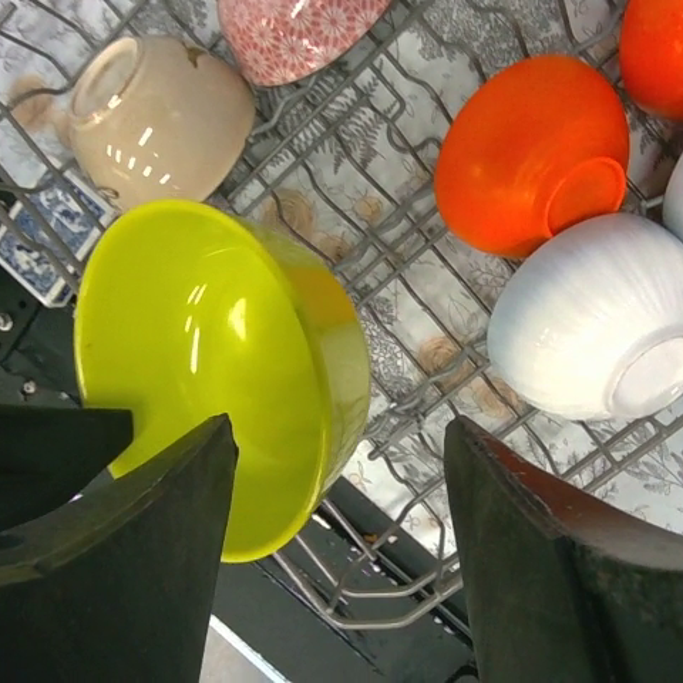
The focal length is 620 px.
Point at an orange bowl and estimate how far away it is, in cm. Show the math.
Position in the image: (532, 155)
Edges: (436, 202), (622, 108)
Apparent size = √((622 − 436)² + (202 − 108)²) = 208 px
Actual size ≈ 10.3 cm
Depth = focal length × actual size ÷ apparent size = 620 × 10.3 ÷ 208 = 30.7 cm
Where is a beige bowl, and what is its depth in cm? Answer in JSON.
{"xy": [160, 100], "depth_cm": 33.1}
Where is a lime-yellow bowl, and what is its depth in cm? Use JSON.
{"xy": [219, 330], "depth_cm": 23.2}
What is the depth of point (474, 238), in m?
0.340
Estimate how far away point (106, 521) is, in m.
0.081
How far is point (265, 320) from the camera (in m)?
0.222
